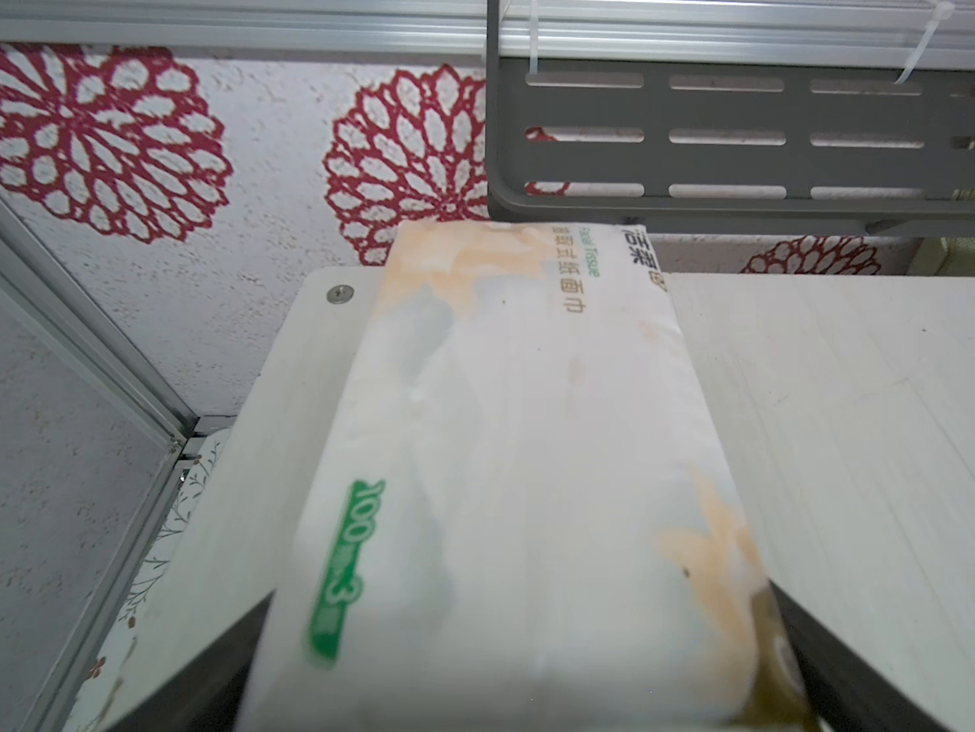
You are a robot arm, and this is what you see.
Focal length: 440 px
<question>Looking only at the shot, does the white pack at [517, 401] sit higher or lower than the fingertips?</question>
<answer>higher</answer>
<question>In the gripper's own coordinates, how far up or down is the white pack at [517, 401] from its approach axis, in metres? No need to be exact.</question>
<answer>up by 0.04 m</answer>
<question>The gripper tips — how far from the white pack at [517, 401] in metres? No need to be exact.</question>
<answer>0.04 m</answer>
